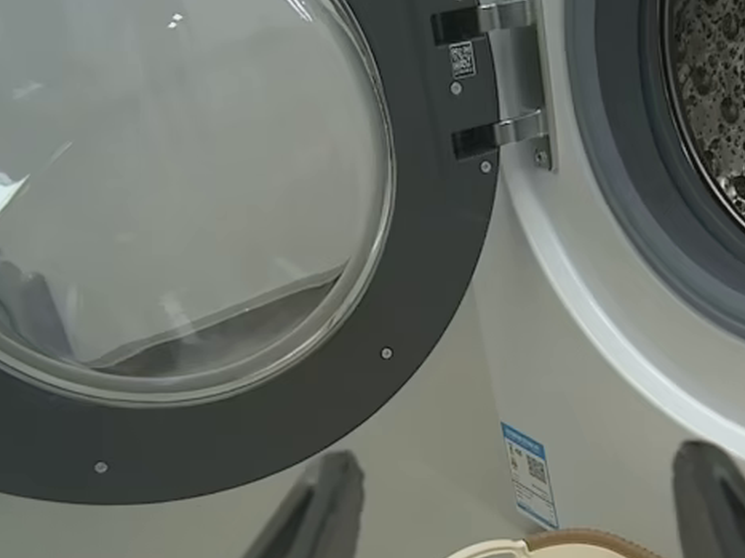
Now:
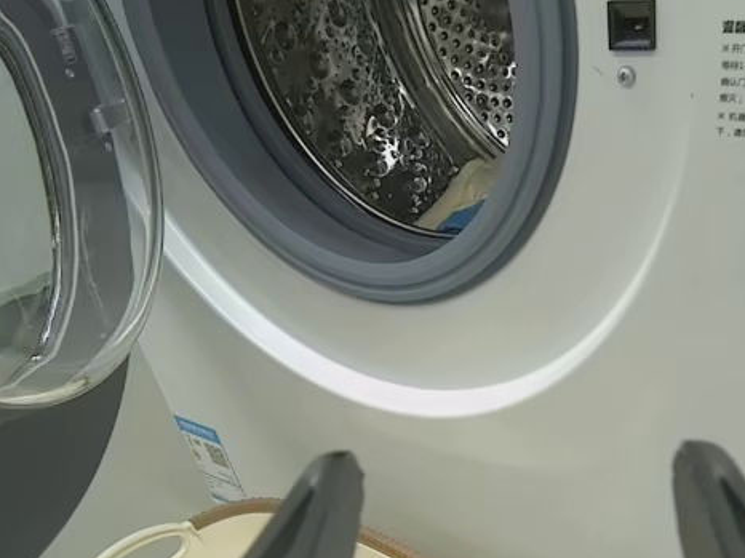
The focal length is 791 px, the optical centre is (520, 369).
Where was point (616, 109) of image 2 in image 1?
out of view
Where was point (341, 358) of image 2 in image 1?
[711, 400]
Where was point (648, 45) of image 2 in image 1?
out of view
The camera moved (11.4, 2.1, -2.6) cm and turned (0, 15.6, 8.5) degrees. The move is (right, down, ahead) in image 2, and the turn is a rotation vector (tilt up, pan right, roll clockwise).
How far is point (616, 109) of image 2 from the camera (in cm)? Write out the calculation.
In image 1: out of view, so can't triangulate
Depth: about 36.3 cm
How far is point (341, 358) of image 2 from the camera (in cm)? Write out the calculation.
In image 1: (711, 400)
Lens distortion: small
With the camera's turn undone = (711, 400) rotated by (0, -15.6, -8.5) degrees = (495, 387)
Parallax in x = 495 - 341 = 154 px
Pixels from centre = 495 - 520 = -25 px
Depth = (focal length * move right - pixels from centre * move ahead) / parallax = (791 * 11.4 - (-25) * (-2.6)) / 154 = (9017.4 - 65) / 154 = 8952.4 / 154 = 58.1 cm
